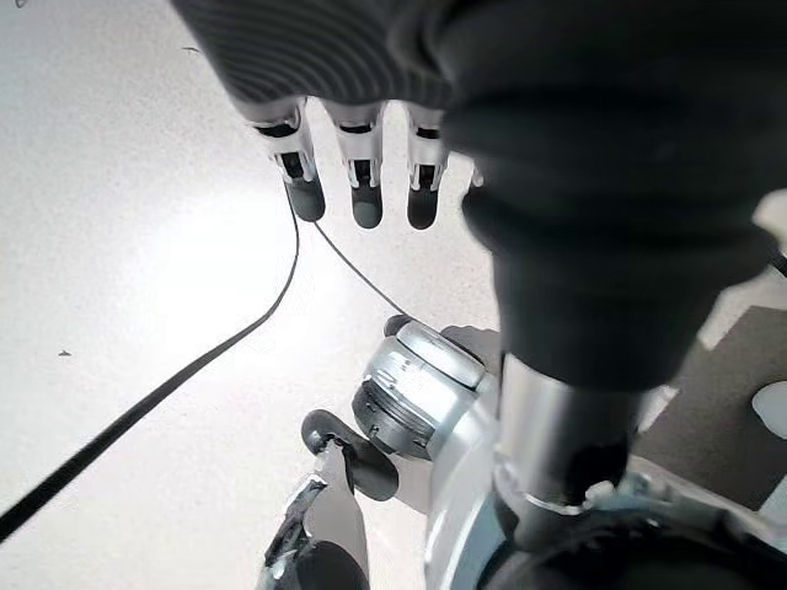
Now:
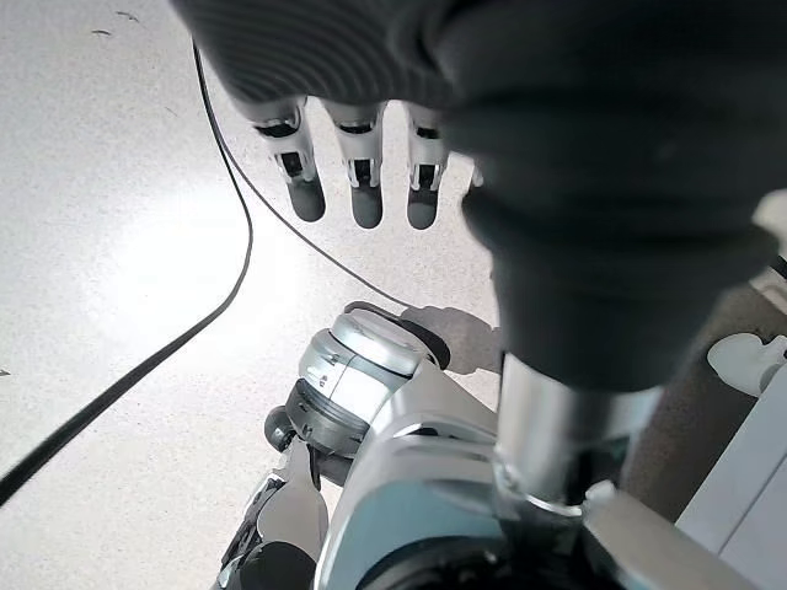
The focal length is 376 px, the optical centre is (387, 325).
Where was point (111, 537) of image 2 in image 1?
[144, 522]
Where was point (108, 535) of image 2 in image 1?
[142, 519]
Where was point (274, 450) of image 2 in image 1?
[309, 452]
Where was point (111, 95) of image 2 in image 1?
[193, 108]
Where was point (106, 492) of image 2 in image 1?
[145, 477]
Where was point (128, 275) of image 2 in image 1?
[190, 274]
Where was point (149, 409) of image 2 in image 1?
[195, 401]
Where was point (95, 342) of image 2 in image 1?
[153, 333]
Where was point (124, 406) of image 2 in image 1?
[172, 396]
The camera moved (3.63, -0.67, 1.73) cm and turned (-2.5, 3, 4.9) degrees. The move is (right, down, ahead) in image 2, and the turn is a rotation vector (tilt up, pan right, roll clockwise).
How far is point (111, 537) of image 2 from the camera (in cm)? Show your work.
In image 1: (144, 522)
Lens distortion: small
Without the rotation = (144, 522) rotated by (2.5, -3, -4.9) degrees = (139, 529)
Shift in x = 139 - 111 = 28 px
Pixels from centre = 139 - 387 = -248 px
Depth = (focal length * move right - pixels from centre * move ahead) / shift = (376 * 3.63 - (-248) * 1.73) / 28 = (1364.88 - (-429.04)) / 28 = 1793.92 / 28 = 64.1 cm
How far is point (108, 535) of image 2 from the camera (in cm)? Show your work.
In image 1: (142, 519)
Lens distortion: small
Without the rotation = (142, 519) rotated by (2.5, -3, -4.9) degrees = (136, 526)
Shift in x = 136 - 108 = 28 px
Pixels from centre = 136 - 387 = -251 px
Depth = (focal length * move right - pixels from centre * move ahead) / shift = (376 * 3.63 - (-251) * 1.73) / 28 = (1364.88 - (-434.23)) / 28 = 1799.11 / 28 = 64.3 cm
